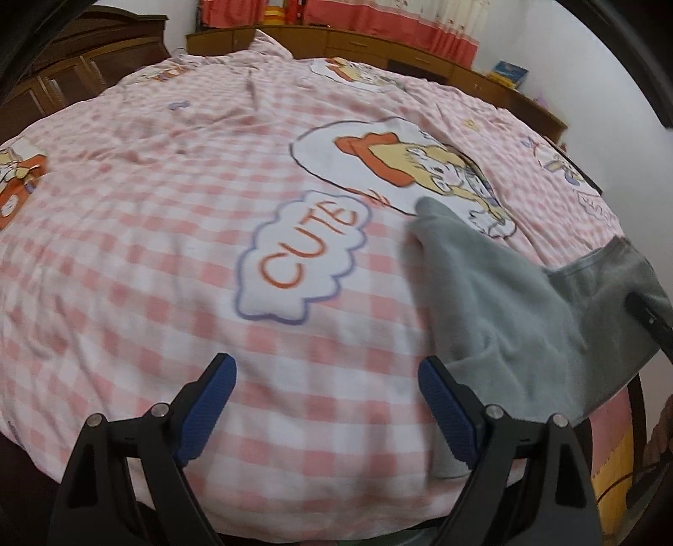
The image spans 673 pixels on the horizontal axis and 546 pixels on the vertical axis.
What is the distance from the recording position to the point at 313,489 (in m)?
0.114

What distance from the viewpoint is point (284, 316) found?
15.2cm

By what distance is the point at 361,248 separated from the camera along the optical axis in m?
0.186

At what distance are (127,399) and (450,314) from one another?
22.4 centimetres

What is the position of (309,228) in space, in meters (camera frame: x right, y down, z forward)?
(-0.012, -0.044, 0.188)

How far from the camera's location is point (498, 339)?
15.6 cm

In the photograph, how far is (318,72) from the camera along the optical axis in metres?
0.540

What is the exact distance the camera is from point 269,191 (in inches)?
9.06

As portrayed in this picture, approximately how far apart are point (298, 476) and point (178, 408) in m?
0.087

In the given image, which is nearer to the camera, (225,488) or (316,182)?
(225,488)

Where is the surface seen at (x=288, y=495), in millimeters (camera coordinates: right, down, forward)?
(-21, 120, 111)

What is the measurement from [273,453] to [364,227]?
173mm

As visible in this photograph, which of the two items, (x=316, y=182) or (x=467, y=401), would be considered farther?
(x=316, y=182)

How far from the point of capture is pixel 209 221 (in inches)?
7.45

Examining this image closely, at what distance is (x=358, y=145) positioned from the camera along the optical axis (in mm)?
304

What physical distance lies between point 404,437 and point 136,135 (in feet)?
1.720

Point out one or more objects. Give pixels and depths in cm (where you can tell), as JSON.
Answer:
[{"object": "wardrobe", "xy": [84, 67]}, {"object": "bed", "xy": [168, 252], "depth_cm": 16.2}, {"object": "wooden headboard ledge", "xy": [379, 46]}]

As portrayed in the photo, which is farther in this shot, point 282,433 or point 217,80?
point 217,80
